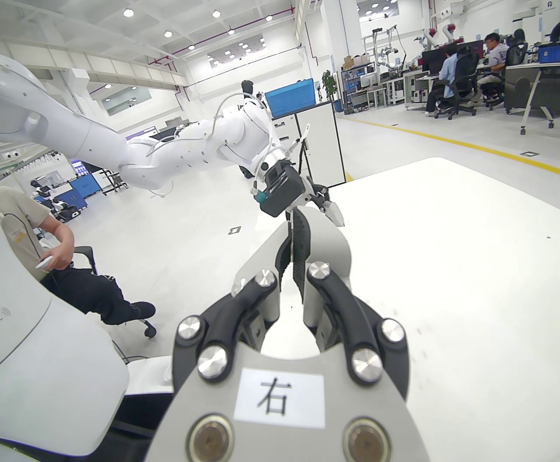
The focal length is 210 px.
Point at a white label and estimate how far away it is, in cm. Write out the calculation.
Position in the image: (269, 397)
Edge pixels: (237, 394), (324, 402)
Span in the image = sqrt((324 - 237)^2 + (402 - 394)^2) = 87 px
Real span: about 2.4 cm
Distance from the camera = focal length * real span / span in the image = 210 * 2.4 / 87 = 5.8 cm
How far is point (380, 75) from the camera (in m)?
5.097
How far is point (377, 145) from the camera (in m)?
3.236
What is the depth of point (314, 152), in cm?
199.0
